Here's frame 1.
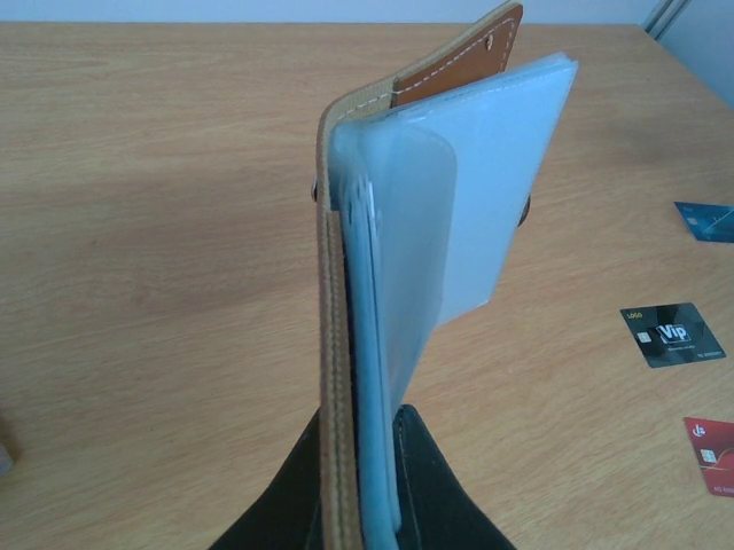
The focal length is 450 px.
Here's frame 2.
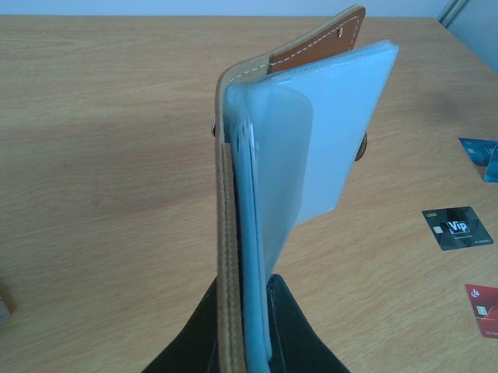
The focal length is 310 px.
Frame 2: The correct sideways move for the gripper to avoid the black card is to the left.
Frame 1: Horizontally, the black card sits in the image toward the right.
